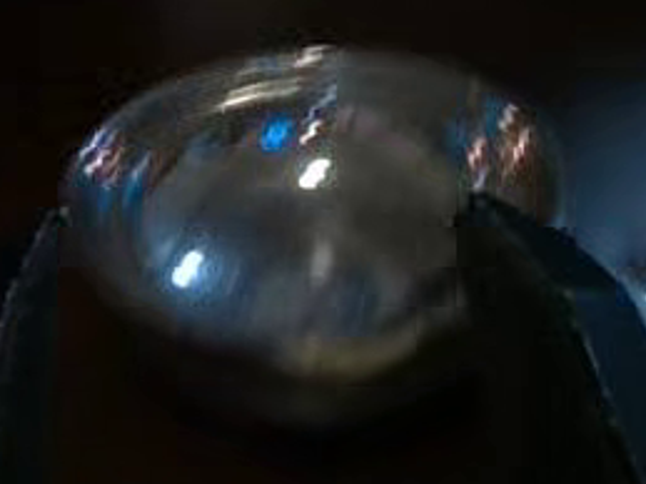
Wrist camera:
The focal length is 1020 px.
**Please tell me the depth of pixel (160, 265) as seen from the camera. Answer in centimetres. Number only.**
34.6

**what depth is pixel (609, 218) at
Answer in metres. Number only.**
0.427

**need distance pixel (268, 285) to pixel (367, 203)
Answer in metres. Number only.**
0.055

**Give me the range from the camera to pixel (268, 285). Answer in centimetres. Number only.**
35.3

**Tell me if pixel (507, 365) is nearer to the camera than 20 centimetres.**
Yes.

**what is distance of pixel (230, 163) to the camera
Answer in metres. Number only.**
0.389

